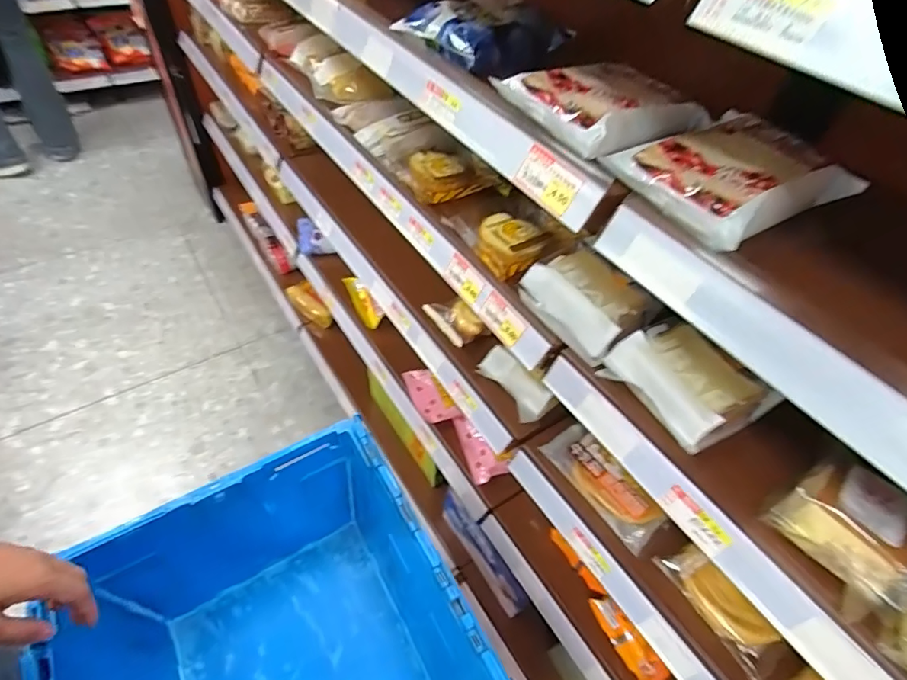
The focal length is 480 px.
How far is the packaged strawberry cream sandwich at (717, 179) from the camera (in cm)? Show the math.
Opposite edges: (599, 161), (867, 186)
Real span: about 22.7 cm
Apparent span = sqrt((867 - 599)^2 + (186 - 161)^2) = 269 px
Distance from the camera = focal length * real span / apparent span = 480 * 22.7 / 269 = 40.5 cm
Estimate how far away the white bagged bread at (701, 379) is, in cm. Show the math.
Opposite edges: (631, 333), (742, 429)
Real span: about 15.3 cm
Apparent span = sqrt((742 - 631)^2 + (429 - 333)^2) = 147 px
Distance from the camera = focal length * real span / apparent span = 480 * 15.3 / 147 = 50.0 cm
